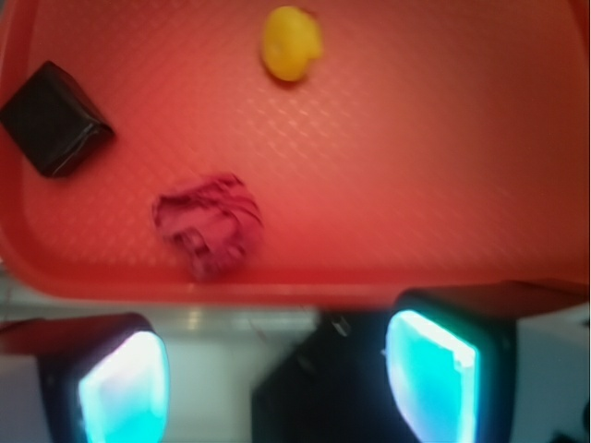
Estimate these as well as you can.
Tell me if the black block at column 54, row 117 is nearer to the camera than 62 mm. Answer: Nope.
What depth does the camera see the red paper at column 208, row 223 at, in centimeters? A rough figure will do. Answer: Roughly 13 cm.
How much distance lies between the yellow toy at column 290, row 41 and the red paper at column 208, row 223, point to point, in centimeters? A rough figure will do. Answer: roughly 10 cm
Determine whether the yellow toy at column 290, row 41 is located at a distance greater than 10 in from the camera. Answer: Nope.
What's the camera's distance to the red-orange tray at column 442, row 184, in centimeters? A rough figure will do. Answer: 18 cm from the camera.
